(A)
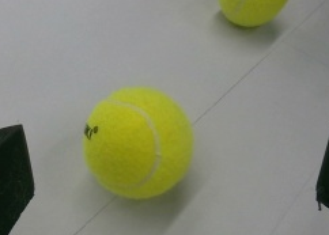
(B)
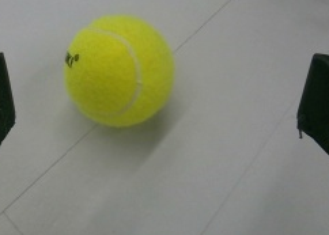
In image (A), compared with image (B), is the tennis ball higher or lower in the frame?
lower
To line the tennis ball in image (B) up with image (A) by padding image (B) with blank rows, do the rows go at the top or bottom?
top
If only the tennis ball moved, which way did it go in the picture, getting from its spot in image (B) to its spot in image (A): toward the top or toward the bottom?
toward the bottom
